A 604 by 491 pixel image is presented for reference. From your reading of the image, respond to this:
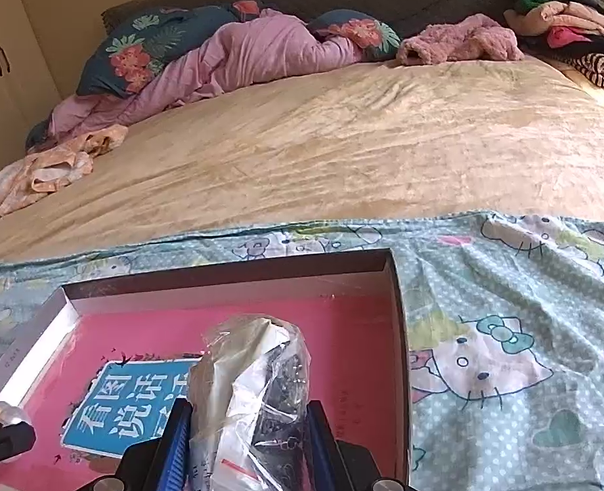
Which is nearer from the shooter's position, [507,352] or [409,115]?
[507,352]

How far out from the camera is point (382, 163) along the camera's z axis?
1.690 feet

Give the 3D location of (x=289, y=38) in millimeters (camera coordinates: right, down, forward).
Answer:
(-20, -737, 1295)

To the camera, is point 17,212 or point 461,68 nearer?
point 17,212

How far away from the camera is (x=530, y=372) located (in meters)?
0.20

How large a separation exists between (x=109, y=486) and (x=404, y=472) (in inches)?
4.89

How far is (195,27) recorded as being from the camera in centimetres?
132.5

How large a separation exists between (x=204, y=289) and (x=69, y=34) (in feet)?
9.22

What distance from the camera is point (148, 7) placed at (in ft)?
6.08

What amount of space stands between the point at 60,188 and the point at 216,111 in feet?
1.57

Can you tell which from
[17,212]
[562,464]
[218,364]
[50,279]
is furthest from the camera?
[17,212]

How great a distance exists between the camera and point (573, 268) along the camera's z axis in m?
0.26

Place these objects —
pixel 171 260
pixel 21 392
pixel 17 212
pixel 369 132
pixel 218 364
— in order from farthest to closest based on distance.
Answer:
pixel 17 212 > pixel 369 132 > pixel 171 260 > pixel 21 392 > pixel 218 364

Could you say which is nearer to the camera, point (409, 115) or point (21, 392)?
point (21, 392)

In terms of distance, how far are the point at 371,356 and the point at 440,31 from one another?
1.32m

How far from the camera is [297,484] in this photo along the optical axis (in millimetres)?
92

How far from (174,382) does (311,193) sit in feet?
0.95

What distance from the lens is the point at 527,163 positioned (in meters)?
0.46

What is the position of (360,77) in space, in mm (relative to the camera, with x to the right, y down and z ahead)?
(177, -482, 1078)

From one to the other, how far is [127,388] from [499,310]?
10.56 inches

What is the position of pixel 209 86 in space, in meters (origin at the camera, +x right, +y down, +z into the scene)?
(-0.315, -0.591, 1.368)

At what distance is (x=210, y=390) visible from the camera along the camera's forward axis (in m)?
0.10

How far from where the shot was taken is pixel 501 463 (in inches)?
6.39
